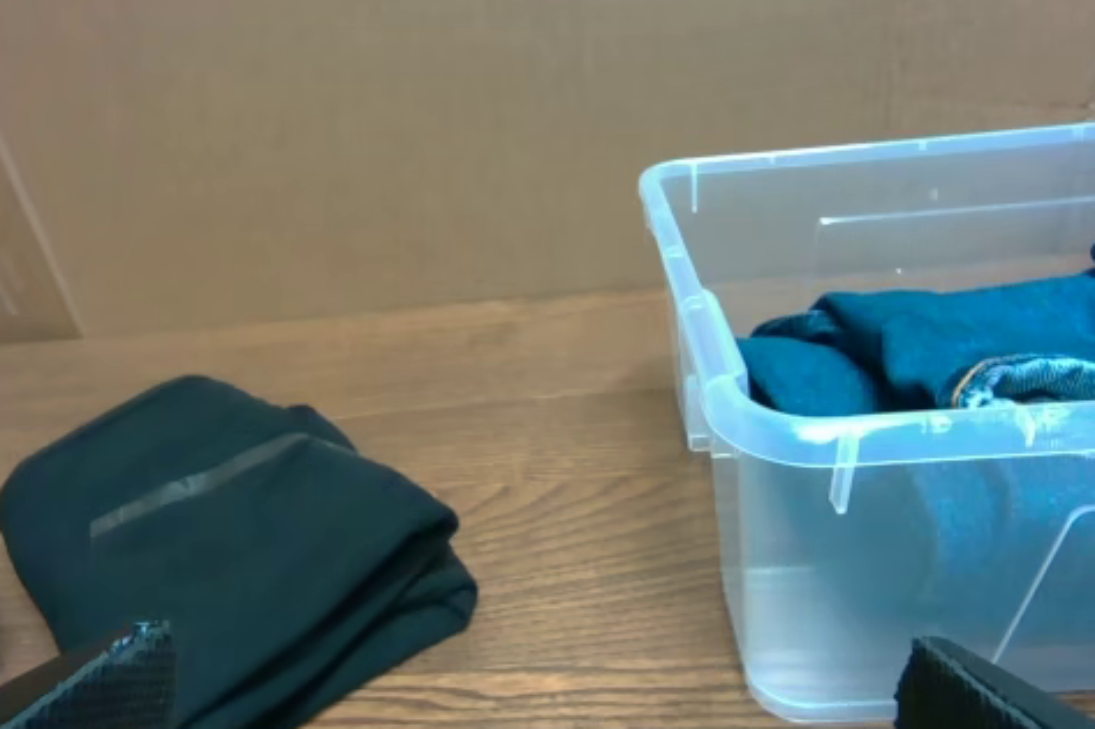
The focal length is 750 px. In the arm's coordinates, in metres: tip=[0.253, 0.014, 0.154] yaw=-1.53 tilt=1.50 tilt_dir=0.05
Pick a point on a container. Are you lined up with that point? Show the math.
Container: at (718, 422)
Spot straight below the gripper: below the picture
Gap right in the picture ~ 0.047 m
Gap up in the picture ~ 0.106 m
Picture right, in the arm's axes = (cos(yaw), sin(yaw)) = (cos(-1.53), sin(-1.53)) = (0.041, -0.999)
Picture up, in the arm's axes = (-sin(yaw), cos(yaw)) = (0.999, 0.041)
Move = gap right * picture right + gap up * picture up = 0.047 * (0.041, -0.999) + 0.106 * (0.999, 0.041) = (0.108, -0.043) m
Target = tip + move = (0.253, 0.014) + (0.108, -0.043) = (0.361, -0.029) m
Length of the move = sqrt(0.108**2 + (-0.043)**2) = 0.116 m
Lined up (within 0.02 m)? 0.116 >= 0.02, so no
